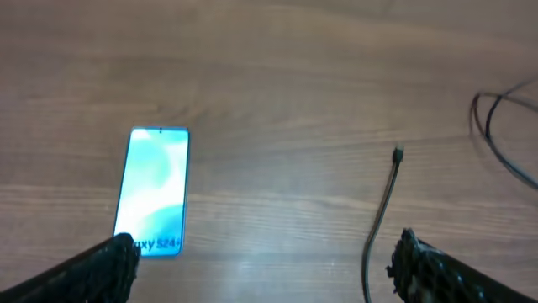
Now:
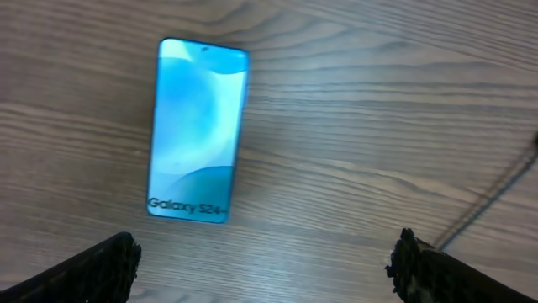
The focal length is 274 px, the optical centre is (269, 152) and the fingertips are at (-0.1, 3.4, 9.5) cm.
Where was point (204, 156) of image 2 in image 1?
[160, 200]
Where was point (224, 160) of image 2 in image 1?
[176, 201]
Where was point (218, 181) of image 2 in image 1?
[172, 218]
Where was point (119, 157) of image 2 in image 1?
[91, 214]
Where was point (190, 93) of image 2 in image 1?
[150, 159]
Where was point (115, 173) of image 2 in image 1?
[85, 228]
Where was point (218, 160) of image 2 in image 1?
[171, 201]
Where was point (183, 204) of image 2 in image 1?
[143, 242]
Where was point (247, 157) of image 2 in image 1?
[194, 200]
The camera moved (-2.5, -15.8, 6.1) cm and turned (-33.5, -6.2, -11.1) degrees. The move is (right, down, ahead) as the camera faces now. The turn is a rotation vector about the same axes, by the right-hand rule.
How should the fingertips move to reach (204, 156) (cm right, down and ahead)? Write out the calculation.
Match in image 1: (160, 200)
Lens distortion: small
Corrected for the turn = (160, 200) rotated by (33.5, 6.2, 11.1) degrees = (194, 13)
Shift in y = 13 - 156 = -143 px
Pixels from centre = 13 - 152 = -139 px
Depth = (focal length * move down - pixels from centre * move ahead) / shift = (274 * (-15.8) - (-139) * 6.1) / (-143) = (-4329.2 - (-847.9)) / (-143) = -3481.3 / (-143) = 24.3 cm
Right of the camera = (x - centre x) * depth / focal length = (204 - 269) * 24.3 / 274 = -5.8 cm
Down from the camera = (y - centre y) * depth / focal length = (156 - 152) * 24.3 / 274 = 0.4 cm
Offset = (right, down, depth) - fingertips = (-5.8, 0.4, 24.3) - (-0.1, 3.4, 9.5) = (-5.7, -3.0, 14.8) cm
Would the fingertips close on that exact spot? no
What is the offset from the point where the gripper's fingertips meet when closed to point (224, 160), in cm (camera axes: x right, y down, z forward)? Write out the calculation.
Match in image 1: (176, 201)
Lens distortion: small
Corrected for the turn = (176, 201) rotated by (33.5, 6.2, 11.1) degrees = (210, 18)
Shift in y = 18 - 160 = -142 px
Pixels from centre = 18 - 152 = -134 px
Depth = (focal length * move down - pixels from centre * move ahead) / shift = (274 * (-15.8) - (-134) * 6.1) / (-142) = (-4329.2 - (-817.4)) / (-142) = -3511.8 / (-142) = 24.7 cm
Right of the camera = (x - centre x) * depth / focal length = (224 - 269) * 24.7 / 274 = -4.1 cm
Down from the camera = (y - centre y) * depth / focal length = (160 - 152) * 24.7 / 274 = 0.7 cm
Offset = (right, down, depth) - fingertips = (-4.1, 0.7, 24.7) - (-0.1, 3.4, 9.5) = (-4.0, -2.7, 15.2) cm
Would the fingertips close on that exact spot? no
